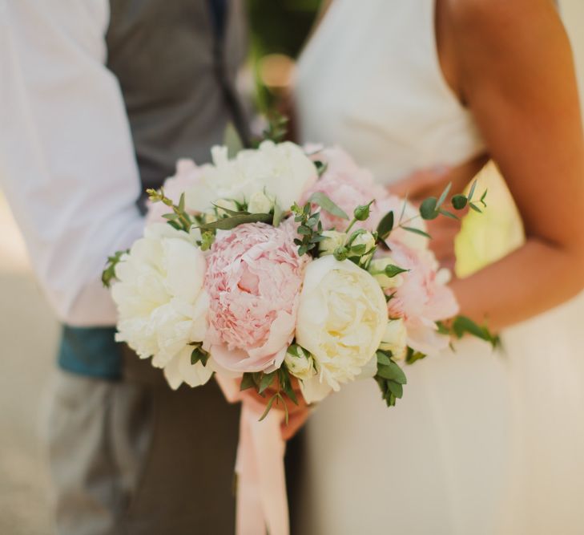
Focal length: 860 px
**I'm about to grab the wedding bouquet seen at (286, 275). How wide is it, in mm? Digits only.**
252

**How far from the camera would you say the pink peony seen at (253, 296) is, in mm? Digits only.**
597

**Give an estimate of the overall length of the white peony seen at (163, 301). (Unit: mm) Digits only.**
121

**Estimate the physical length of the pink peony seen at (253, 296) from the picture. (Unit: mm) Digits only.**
105

